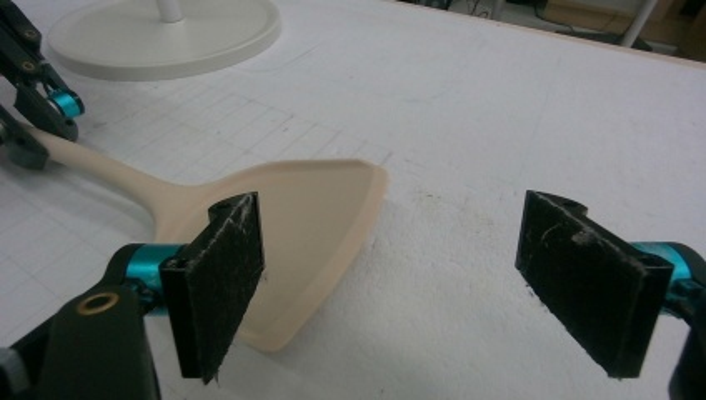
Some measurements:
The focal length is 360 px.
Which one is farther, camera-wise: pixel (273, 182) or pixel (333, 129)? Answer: Pixel (333, 129)
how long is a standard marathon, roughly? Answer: About 42.2 km
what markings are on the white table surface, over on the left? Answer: Faint grid lines
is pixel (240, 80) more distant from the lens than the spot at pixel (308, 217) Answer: Yes
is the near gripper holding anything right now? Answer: No, its jaws are open with nothing between them.
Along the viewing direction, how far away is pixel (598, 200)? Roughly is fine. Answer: Approx. 20 centimetres
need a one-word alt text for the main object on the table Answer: Spatula
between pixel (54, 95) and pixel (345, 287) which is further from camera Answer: Pixel (54, 95)
